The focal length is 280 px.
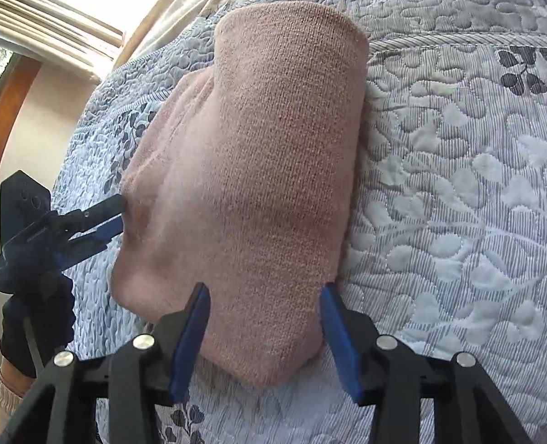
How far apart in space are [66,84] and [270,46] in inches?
56.11

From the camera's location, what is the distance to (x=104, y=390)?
0.062 m

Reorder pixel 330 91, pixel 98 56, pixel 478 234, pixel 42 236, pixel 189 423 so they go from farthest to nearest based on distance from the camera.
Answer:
pixel 98 56 > pixel 189 423 > pixel 42 236 > pixel 330 91 > pixel 478 234

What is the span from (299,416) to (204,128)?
207 mm

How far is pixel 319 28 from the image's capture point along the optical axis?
0.161 meters

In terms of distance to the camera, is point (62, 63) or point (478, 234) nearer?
point (478, 234)

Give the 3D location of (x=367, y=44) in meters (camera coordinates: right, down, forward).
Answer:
(0.075, -0.138, 0.178)

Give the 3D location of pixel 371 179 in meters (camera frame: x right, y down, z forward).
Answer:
(0.069, -0.030, 0.189)

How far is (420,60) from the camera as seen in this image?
0.590ft

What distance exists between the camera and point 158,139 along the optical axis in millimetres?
262

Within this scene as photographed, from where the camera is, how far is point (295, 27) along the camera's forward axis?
16.2 centimetres

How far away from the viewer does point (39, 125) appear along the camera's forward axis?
94.2cm

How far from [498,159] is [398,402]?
6.15 inches

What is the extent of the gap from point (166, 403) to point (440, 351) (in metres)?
0.133

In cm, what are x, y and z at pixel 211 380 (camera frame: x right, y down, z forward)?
(-5.2, 13.6, 20.8)

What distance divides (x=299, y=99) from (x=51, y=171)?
56.83 inches

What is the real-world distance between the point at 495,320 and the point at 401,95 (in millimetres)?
170

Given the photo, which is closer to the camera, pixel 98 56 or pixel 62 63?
pixel 62 63

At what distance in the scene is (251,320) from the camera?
152mm

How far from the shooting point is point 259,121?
6.19 inches

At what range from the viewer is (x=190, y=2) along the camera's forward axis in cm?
46.6

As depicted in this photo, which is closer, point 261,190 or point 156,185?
point 261,190

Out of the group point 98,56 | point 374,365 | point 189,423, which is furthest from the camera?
point 98,56
